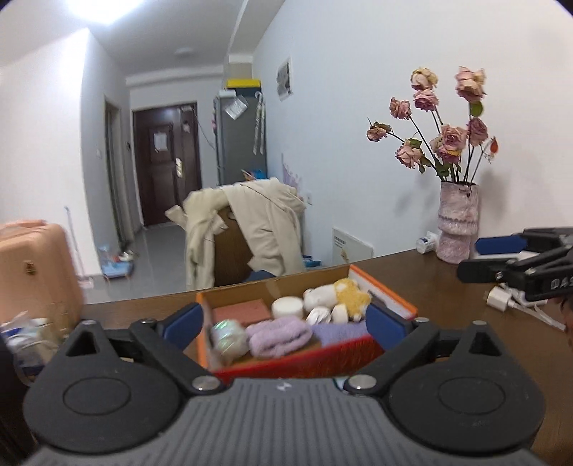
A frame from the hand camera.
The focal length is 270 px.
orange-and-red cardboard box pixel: 390,297
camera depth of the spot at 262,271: 1.110 metres
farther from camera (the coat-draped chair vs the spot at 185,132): the spot at 185,132
